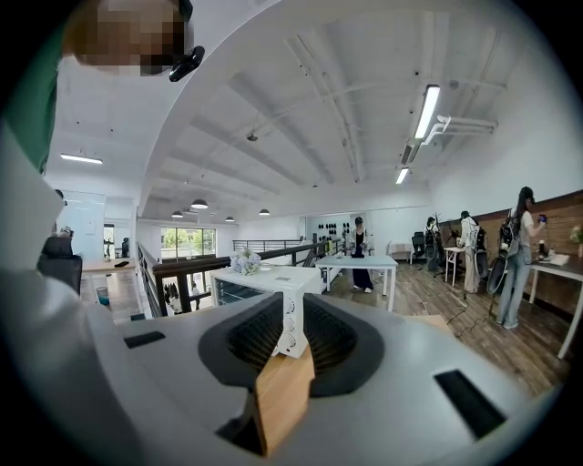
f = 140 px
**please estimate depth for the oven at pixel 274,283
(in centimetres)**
About 40.6 cm

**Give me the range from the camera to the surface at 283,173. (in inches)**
About 207.8 in

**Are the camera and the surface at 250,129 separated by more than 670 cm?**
No

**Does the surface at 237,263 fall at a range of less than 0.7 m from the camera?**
Yes

